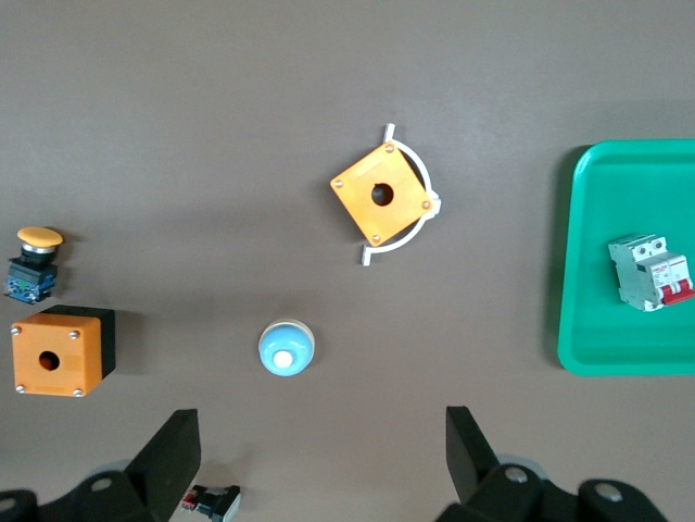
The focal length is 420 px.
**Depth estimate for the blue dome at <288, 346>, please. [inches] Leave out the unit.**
18

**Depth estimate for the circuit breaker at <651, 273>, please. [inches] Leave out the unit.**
17

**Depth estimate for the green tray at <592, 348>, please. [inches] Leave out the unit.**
20

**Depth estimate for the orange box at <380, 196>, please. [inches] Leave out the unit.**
16

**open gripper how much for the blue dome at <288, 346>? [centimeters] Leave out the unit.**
6

